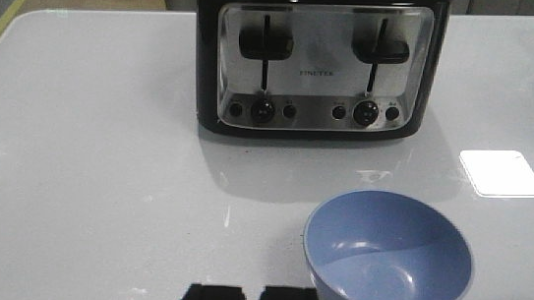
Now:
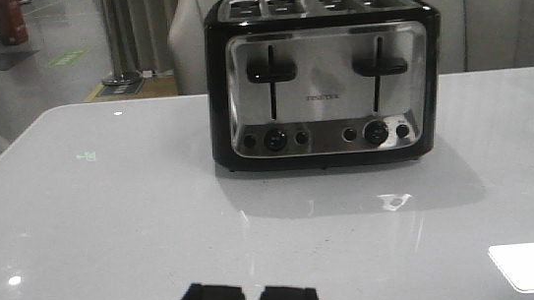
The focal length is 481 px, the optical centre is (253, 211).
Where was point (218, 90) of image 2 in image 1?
[208, 58]
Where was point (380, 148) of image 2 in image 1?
[367, 129]
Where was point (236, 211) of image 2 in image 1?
[217, 188]
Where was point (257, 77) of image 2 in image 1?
[250, 52]
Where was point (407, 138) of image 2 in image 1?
[396, 121]
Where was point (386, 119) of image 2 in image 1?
[378, 100]
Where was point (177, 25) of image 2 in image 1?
out of view
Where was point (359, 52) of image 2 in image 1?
[361, 32]
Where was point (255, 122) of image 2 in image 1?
[243, 91]
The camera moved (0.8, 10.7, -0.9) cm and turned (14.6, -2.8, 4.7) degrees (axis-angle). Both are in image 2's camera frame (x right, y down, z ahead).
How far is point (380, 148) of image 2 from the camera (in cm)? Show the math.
Same point in image 1: (367, 129)
Lens distortion: small
Without the rotation = (367, 129) rotated by (-14.6, 2.8, -4.7) degrees = (388, 242)
Shift in y = 242 - 148 = 94 px
Pixels from centre = 242 - 211 = 31 px
Depth = (focal length * move down - pixels from centre * move ahead) / shift = (481 * 10.7 - 31 * (-0.9)) / 94 = (5146.7 - (-27.9)) / 94 = 5174.6 / 94 = 55.0 cm
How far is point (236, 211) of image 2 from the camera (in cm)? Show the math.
Same point in image 1: (217, 188)
Lens distortion: small
Without the rotation = (217, 188) rotated by (-14.6, 2.8, -4.7) degrees = (243, 314)
Shift in y = 314 - 211 = 103 px
Pixels from centre = 314 - 211 = 103 px
Depth = (focal length * move down - pixels from centre * move ahead) / shift = (481 * 10.7 - 103 * (-0.9)) / 103 = (5146.7 - (-92.7)) / 103 = 5239.4 / 103 = 50.9 cm
